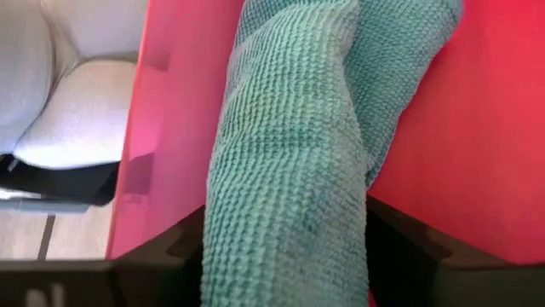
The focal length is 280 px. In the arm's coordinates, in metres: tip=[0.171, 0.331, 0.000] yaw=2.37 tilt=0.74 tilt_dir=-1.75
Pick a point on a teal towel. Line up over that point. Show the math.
Teal towel: pixel (297, 128)
Going straight down, the gripper lands at: (298, 201)
Gap right in the image ≈ 0.017 m
Gap up in the image ≈ 0.014 m
Image right, in the arm's axes = (cos(yaw), sin(yaw)) = (cos(2.37), sin(2.37)) = (-0.717, 0.697)
Image up, in the arm's axes = (-sin(yaw), cos(yaw)) = (-0.697, -0.717)
Move = gap right × image right + gap up × image up = 0.017 × (-0.717, 0.697) + 0.014 × (-0.697, -0.717) = (-0.022, 0.002) m
Target = tip + move = (0.171, 0.331) + (-0.022, 0.002) = (0.149, 0.333) m
Distance to move = √((-0.022)² + 0.002²) = 0.022 m
Lined up to begin with (within 0.02 m)? 0.022 ≥ 0.02, so no
